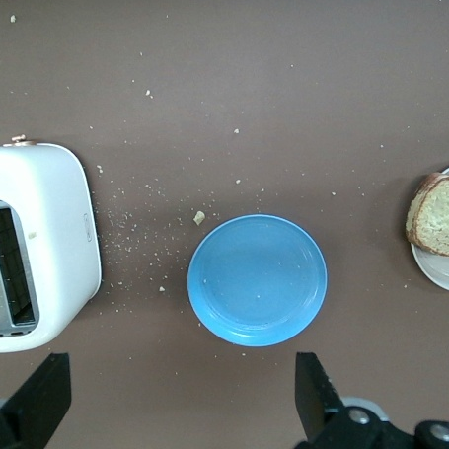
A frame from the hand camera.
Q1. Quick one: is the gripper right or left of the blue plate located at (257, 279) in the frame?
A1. Left

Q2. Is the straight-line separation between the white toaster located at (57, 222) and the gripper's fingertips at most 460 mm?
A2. Yes

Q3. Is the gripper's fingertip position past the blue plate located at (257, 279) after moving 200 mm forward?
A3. No

